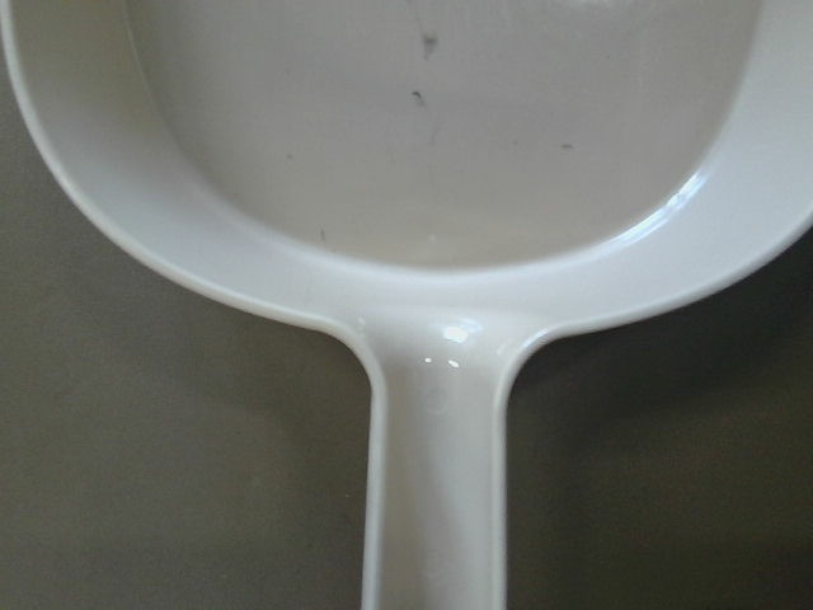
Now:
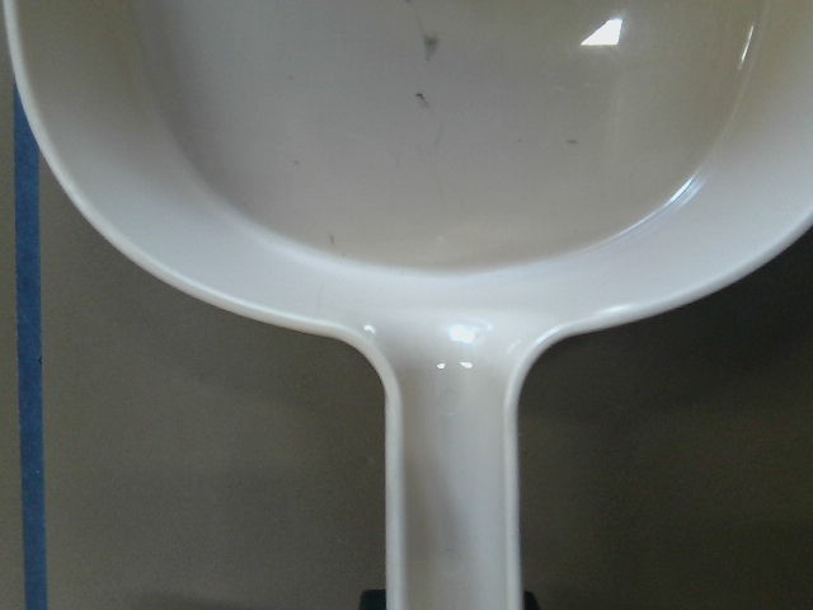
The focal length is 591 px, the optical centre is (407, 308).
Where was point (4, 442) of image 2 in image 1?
out of view
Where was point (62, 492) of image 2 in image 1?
out of view
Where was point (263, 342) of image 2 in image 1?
[136, 364]
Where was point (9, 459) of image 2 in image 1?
out of view
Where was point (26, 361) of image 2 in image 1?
out of view
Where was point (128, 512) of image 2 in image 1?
out of view
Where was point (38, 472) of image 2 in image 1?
out of view
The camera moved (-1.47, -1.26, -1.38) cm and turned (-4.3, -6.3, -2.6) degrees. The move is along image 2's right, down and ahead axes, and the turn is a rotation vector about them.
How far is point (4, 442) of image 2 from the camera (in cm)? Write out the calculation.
Match in image 1: out of view, so can't triangulate
Depth ≈ 23.3 cm
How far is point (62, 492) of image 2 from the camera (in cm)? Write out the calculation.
Match in image 1: out of view, so can't triangulate
Depth ≈ 23.4 cm
